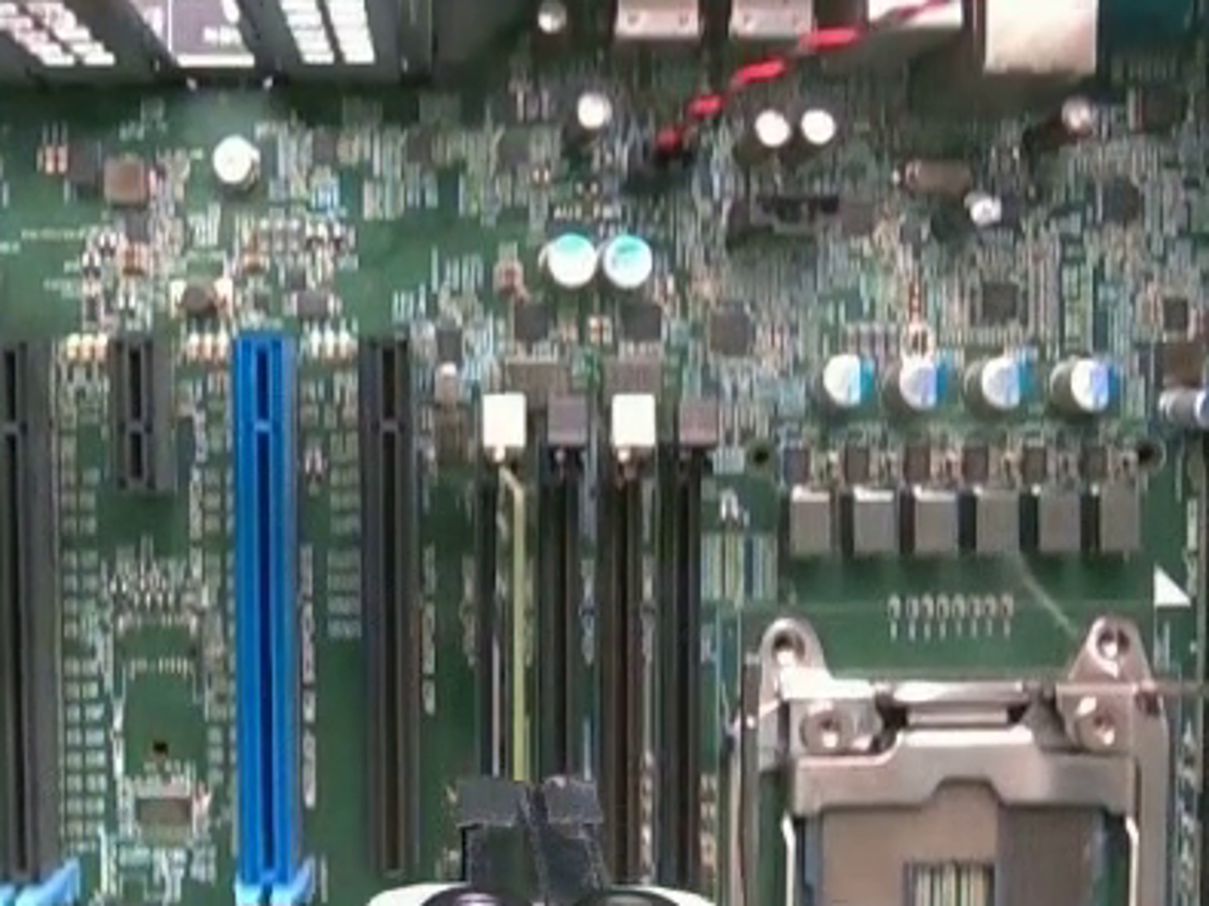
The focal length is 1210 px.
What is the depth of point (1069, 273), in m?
0.204
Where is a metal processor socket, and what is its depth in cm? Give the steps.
Position in the image: (990, 812)
Edge pixels: (786, 817), (1166, 820)
Size in pixels = sqrt((1166 - 786)**2 + (820 - 817)**2) = 380 px
Real size ~ 6.6 cm
Distance from the camera = focal length * real size / size in pixels = 1210 * 6.6 / 380 = 21.0 cm
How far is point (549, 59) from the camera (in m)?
0.202
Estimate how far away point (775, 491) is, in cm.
20.5
